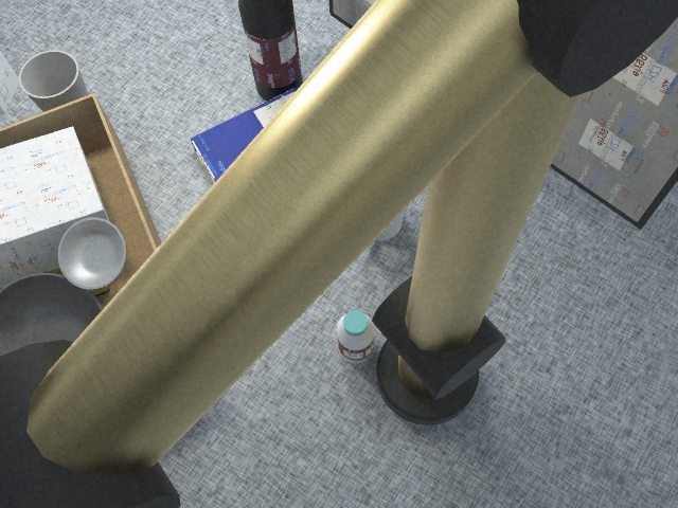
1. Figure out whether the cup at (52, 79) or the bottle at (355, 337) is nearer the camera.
The bottle.
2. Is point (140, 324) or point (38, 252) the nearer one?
Point (140, 324).
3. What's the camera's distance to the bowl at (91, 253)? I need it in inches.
38.4 inches.
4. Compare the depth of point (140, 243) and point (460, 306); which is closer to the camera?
Point (460, 306).
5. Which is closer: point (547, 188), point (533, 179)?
Point (533, 179).
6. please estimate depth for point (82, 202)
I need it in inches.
38.5 inches.
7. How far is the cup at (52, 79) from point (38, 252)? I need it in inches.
12.2 inches.
